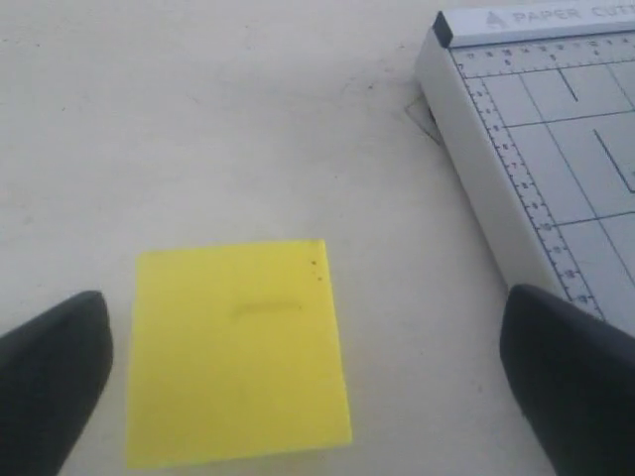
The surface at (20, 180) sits 23.1 centimeters from the camera.
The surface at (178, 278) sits 15.6 centimeters from the camera.
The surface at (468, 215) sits 24.3 centimeters from the camera.
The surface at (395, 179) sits 25.0 centimeters from the camera.
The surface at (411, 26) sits 30.6 centimeters from the camera.
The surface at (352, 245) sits 22.9 centimeters from the camera.
